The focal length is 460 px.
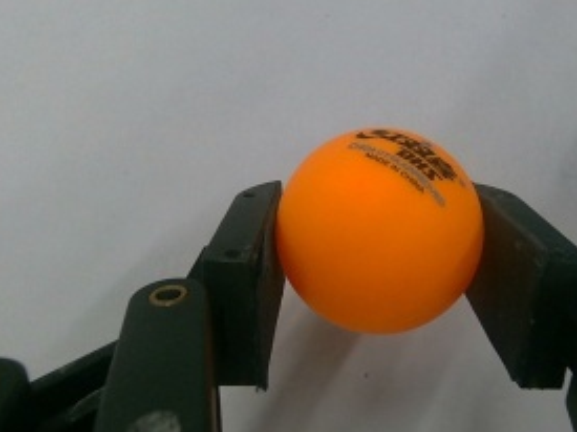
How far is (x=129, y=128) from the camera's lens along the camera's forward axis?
16.1 cm

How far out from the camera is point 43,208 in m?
0.146

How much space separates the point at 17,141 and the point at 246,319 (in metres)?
0.125

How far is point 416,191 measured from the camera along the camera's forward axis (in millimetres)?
66

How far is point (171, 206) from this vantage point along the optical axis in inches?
5.76

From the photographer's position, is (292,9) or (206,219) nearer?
(206,219)

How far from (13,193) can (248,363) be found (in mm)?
110

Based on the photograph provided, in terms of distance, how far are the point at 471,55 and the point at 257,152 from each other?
0.101 m

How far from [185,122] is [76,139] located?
0.119 feet

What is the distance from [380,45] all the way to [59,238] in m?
0.138

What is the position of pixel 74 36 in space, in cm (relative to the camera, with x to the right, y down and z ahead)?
(-8.3, -7.0, 18.4)

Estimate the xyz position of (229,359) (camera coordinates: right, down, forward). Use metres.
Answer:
(-0.010, 0.024, 0.078)

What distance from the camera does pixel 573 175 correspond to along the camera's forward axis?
0.505 ft

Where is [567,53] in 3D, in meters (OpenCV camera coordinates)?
(0.120, -0.070, 0.185)

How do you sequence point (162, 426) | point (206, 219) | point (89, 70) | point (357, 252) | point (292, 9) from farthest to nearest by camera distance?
1. point (292, 9)
2. point (89, 70)
3. point (206, 219)
4. point (357, 252)
5. point (162, 426)

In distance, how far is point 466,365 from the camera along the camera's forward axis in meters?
0.122

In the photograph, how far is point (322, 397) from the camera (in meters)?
0.118

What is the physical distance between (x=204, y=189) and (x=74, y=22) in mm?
98

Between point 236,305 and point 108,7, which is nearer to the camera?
point 236,305

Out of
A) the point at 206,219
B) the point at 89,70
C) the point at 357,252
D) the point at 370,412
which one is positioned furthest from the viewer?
the point at 89,70

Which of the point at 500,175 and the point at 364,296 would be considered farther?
the point at 500,175

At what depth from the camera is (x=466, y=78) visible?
17.7cm

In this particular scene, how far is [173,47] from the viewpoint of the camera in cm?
18.2
